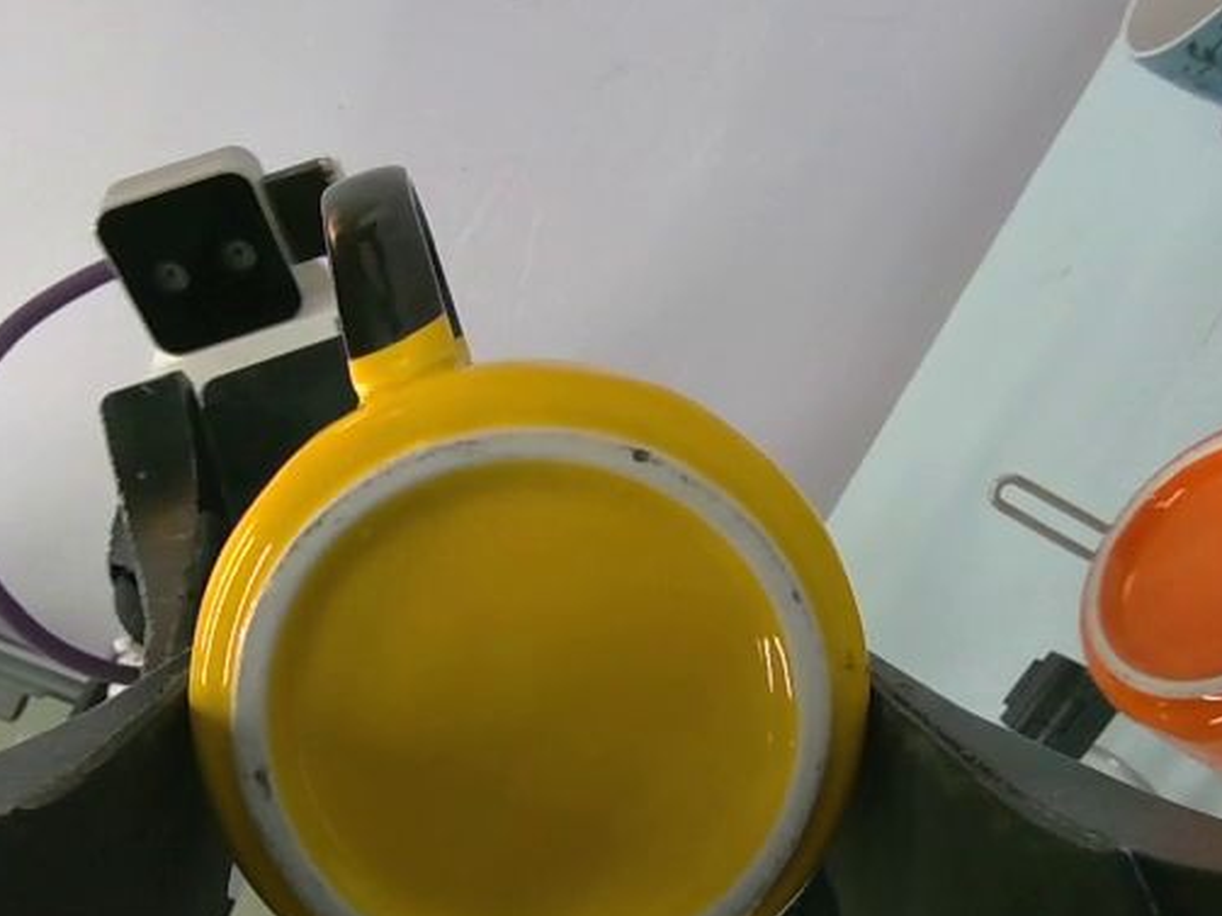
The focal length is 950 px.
Operator: Which way should I slide the crop box to centre the blue mug at pixel 1215,20, left or right?
Robot: right
Operator: Would a student be correct in claiming the camera is closer to the orange mug at pixel 1194,623 than to the blue mug at pixel 1215,20?
Robot: yes
Operator: For a viewer looking at a mirror reflection of this photo, which item sits on the right-hand side, the yellow mug at pixel 528,657 or the blue mug at pixel 1215,20?
Robot: the yellow mug
Operator: If a scanner moves across this frame right to left, which of the yellow mug at pixel 528,657 or the orange mug at pixel 1194,623 gets scanned earlier?
Robot: the orange mug
Operator: If the camera fired its flash, would the orange mug at pixel 1194,623 catch less of that light than the yellow mug at pixel 528,657?
Robot: yes
Operator: If the items were listed from top to bottom as they appear in the image, would the blue mug at pixel 1215,20 come before the orange mug at pixel 1194,623?
Robot: yes
